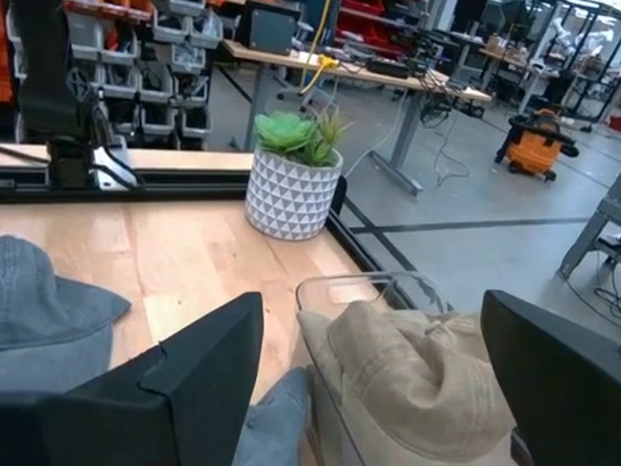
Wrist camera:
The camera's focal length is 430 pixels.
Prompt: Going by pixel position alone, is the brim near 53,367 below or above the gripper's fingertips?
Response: below

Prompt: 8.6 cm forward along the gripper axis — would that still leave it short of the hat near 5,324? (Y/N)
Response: Y

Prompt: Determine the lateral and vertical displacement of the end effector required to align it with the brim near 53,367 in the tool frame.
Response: left by 23.3 cm; down by 16.5 cm

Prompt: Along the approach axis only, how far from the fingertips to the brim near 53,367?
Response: 18.6 cm

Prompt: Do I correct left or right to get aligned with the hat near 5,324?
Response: left

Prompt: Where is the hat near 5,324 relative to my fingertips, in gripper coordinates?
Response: left by 27.2 cm; down by 13.2 cm; forward by 19.7 cm

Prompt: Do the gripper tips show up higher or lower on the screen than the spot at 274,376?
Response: higher

